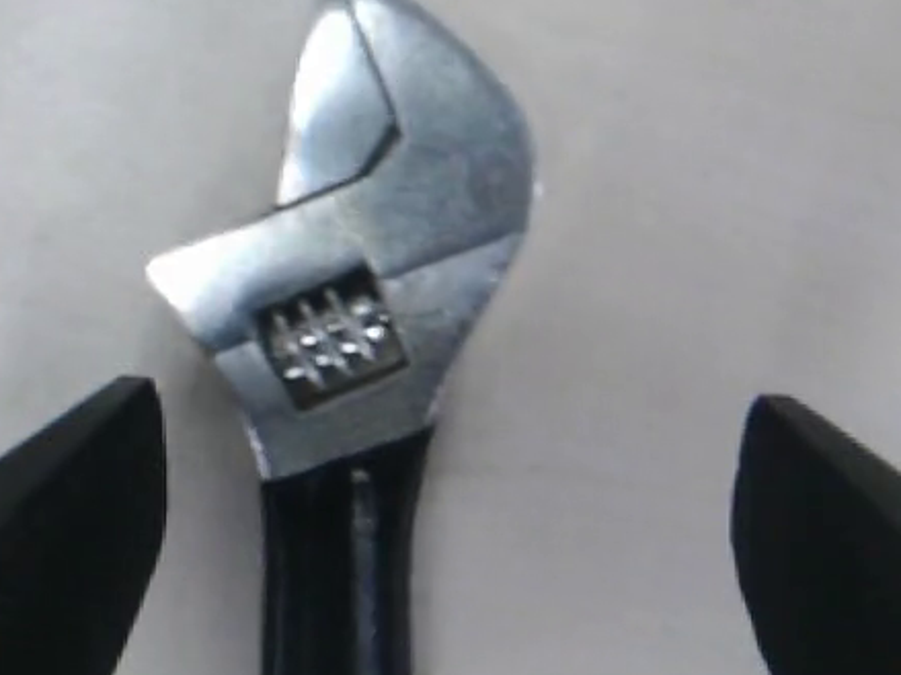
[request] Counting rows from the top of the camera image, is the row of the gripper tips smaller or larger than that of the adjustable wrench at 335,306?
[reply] Larger
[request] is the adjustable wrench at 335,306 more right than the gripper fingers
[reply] Nope
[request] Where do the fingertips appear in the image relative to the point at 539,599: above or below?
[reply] Above
